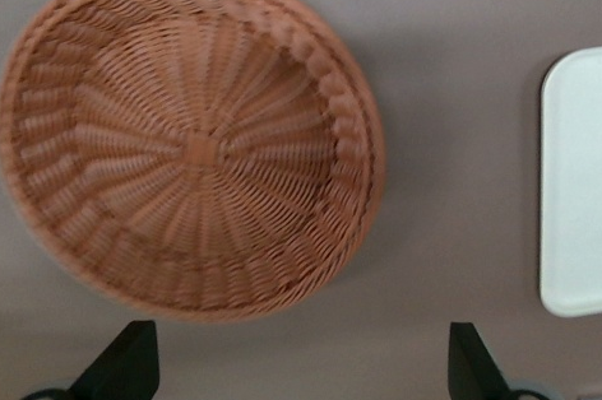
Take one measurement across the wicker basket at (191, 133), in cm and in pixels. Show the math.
True size ≈ 28.5 cm
Edges: (6, 70), (375, 209)
Size in pixels = √((375 − 6)² + (209 − 70)²) = 394 px
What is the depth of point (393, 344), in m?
0.518
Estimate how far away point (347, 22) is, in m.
0.396
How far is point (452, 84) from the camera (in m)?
0.418
